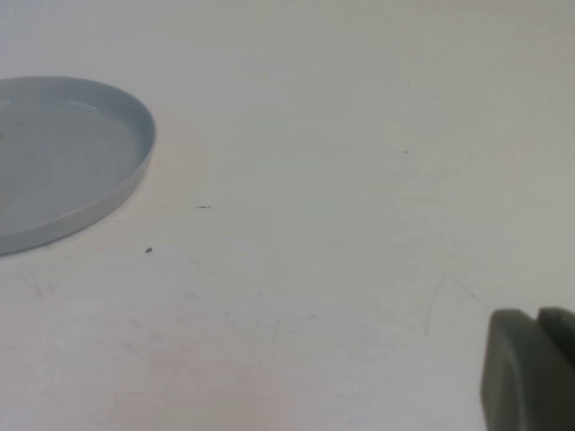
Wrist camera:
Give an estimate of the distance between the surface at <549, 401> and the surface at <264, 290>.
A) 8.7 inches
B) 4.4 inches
A
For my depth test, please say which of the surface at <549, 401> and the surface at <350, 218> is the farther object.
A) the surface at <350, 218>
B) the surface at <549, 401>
A
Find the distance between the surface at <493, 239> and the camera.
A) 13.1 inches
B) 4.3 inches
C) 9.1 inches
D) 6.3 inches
A
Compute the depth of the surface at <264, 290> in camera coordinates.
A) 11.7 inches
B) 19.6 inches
A
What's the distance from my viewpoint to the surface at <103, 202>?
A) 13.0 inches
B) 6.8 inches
A
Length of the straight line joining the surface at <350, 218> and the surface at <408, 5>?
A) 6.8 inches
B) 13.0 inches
B
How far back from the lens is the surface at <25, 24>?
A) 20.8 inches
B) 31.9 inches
A
